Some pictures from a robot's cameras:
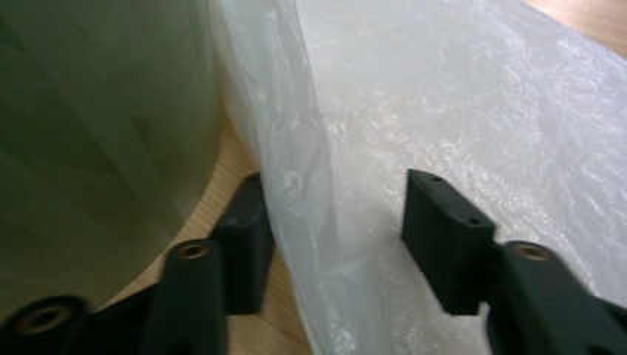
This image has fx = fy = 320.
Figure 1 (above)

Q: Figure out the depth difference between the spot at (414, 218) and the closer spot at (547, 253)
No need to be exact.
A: 2 cm
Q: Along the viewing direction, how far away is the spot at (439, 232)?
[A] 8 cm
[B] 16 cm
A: [A]
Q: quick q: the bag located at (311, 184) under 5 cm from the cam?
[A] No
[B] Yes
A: [A]
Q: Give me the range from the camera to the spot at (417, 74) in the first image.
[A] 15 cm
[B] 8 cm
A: [A]
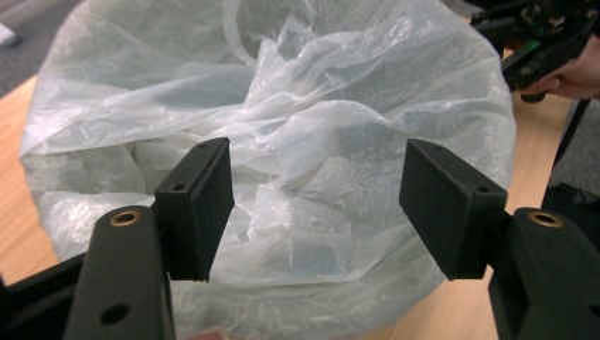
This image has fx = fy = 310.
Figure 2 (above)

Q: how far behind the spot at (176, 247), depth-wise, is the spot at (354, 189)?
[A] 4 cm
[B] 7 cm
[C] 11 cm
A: [B]
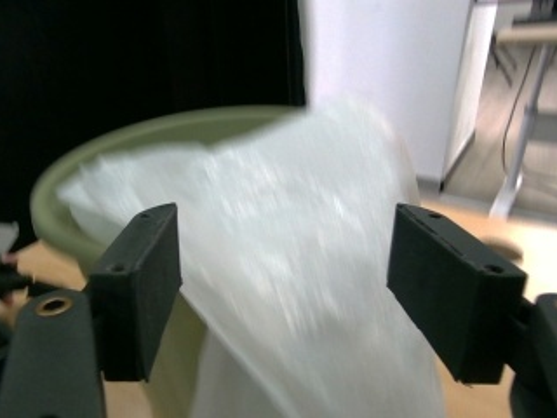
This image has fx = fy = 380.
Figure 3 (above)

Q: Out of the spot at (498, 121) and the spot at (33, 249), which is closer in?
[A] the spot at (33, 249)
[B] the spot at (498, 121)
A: [A]
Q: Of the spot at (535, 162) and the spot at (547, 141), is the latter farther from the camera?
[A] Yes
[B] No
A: [B]
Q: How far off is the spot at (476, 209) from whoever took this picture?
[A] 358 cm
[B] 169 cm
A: [B]
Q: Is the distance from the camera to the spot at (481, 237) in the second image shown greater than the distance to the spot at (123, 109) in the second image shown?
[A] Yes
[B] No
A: [B]
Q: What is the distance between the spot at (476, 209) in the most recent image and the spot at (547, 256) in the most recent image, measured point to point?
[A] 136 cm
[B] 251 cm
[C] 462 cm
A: [A]
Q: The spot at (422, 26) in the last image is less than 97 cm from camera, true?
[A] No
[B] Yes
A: [A]
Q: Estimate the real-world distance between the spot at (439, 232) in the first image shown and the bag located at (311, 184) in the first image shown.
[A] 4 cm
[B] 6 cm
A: [A]
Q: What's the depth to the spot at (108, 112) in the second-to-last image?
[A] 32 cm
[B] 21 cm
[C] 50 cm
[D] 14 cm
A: [D]
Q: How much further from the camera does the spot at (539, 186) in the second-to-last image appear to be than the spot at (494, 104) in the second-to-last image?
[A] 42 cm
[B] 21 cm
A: [B]
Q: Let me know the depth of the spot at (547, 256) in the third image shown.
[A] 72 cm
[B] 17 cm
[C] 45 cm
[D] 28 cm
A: [C]
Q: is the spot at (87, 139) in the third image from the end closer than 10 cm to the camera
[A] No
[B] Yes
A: [B]
